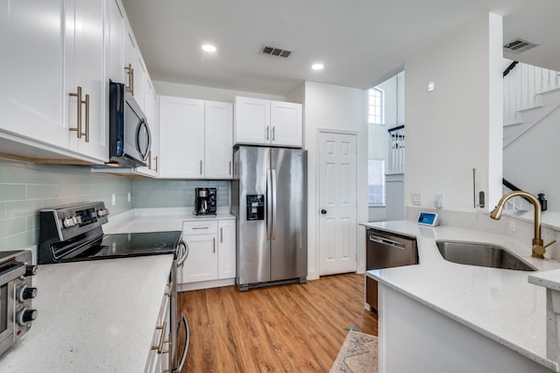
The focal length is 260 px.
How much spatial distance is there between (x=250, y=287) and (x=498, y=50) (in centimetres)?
335

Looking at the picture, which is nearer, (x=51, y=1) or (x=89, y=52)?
(x=51, y=1)

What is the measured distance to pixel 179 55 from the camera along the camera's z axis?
288 centimetres

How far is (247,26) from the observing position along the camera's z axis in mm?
2365

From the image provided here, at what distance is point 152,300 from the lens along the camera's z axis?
0.95 m

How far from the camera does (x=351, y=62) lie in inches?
119

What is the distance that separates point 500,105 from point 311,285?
105 inches

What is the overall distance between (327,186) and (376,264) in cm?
144

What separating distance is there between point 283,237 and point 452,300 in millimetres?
2441

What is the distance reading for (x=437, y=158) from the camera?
2.52 meters

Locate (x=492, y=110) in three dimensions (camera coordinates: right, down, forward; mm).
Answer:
(1711, -609, 2078)

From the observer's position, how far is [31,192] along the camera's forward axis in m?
1.28

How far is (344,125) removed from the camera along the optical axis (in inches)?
147

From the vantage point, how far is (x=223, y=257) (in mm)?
3213

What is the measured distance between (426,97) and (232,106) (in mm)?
2316

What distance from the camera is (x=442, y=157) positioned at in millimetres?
2459

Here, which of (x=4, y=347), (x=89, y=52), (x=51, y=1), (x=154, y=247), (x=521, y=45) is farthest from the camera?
(x=521, y=45)

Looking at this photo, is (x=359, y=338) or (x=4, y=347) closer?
(x=4, y=347)

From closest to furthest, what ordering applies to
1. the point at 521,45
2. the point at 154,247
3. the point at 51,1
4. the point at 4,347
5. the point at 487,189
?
the point at 4,347 < the point at 51,1 < the point at 154,247 < the point at 487,189 < the point at 521,45

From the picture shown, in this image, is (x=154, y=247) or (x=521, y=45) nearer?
(x=154, y=247)

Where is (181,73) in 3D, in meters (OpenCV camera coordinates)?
(-1.25, -1.44, 3.34)

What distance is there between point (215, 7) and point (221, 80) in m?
1.49

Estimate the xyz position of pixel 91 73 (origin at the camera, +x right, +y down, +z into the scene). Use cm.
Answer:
(-79, -47, 110)
